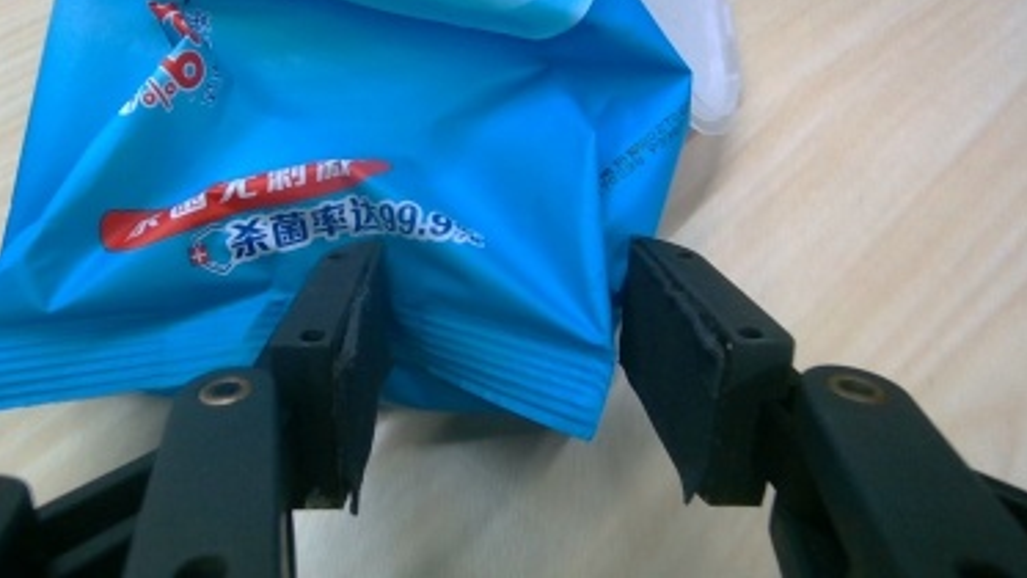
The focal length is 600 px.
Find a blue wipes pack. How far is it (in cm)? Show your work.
Pixel: (320, 89)
Edge pixels: (22, 155), (671, 181)
Apparent size = sqrt((671 - 22)^2 + (181 - 155)^2) = 650 px
Physical size ≈ 10.3 cm
Distance = focal length * physical size / apparent size = 600 * 10.3 / 650 = 9.5 cm
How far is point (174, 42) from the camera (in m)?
0.09
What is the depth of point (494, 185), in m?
0.09
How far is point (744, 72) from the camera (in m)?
0.17
